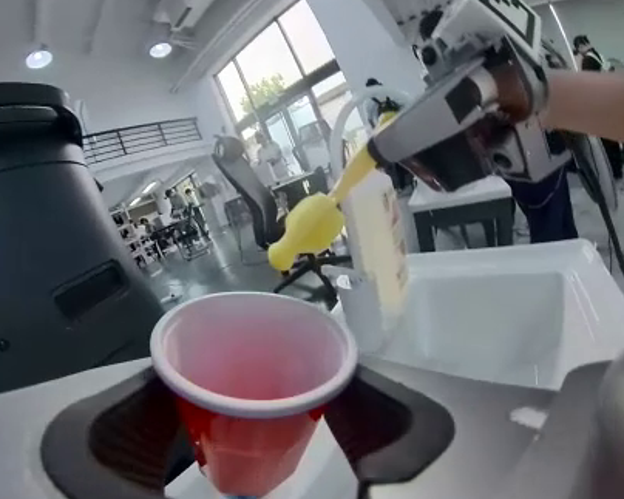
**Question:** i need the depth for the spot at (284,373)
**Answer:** around 118 millimetres

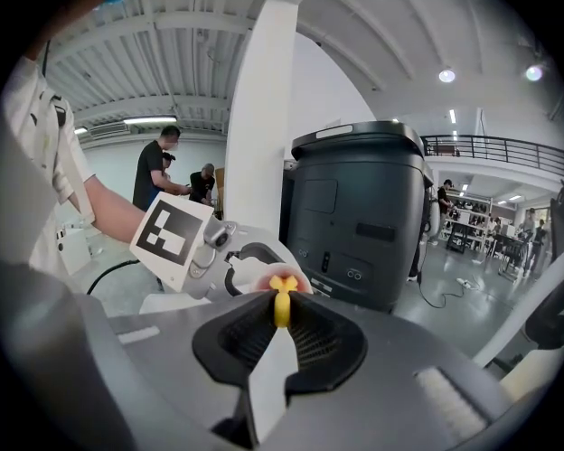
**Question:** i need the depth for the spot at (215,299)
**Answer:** around 138 millimetres

